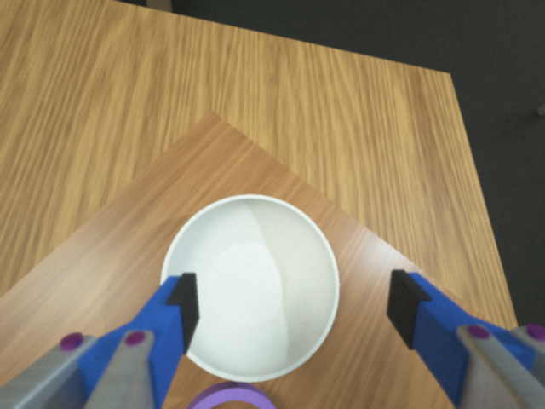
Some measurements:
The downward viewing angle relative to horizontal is 66°.
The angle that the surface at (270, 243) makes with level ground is 29°.
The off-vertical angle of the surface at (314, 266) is 40°.
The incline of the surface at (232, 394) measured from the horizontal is 0°.
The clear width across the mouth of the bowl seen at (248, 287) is 6 in.
